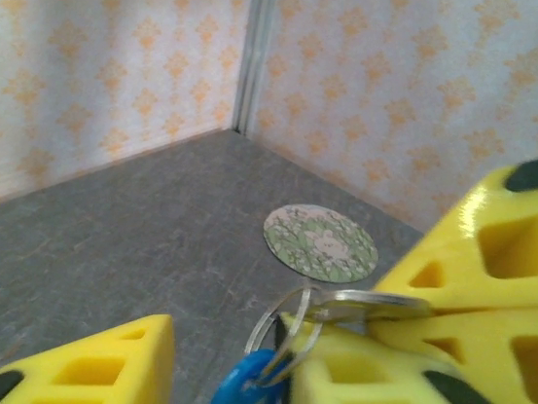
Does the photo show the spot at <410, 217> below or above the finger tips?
The spot at <410, 217> appears above the finger tips in the photo.
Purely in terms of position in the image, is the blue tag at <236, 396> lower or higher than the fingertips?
In the image, the blue tag at <236, 396> appears lower than the fingertips.
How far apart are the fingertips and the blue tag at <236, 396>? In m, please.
0.016 m in a straight line.
